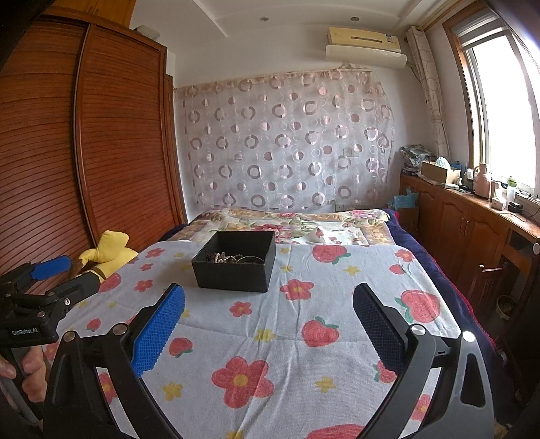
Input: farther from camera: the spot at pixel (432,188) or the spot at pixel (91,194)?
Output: The spot at pixel (432,188) is deeper.
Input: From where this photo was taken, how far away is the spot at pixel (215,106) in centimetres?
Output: The depth is 194cm.
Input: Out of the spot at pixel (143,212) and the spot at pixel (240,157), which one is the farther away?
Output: The spot at pixel (240,157) sits farther back.
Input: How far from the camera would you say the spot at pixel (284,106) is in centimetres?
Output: Maybe 186cm.
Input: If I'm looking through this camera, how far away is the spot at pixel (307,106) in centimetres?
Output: About 182cm from the camera.
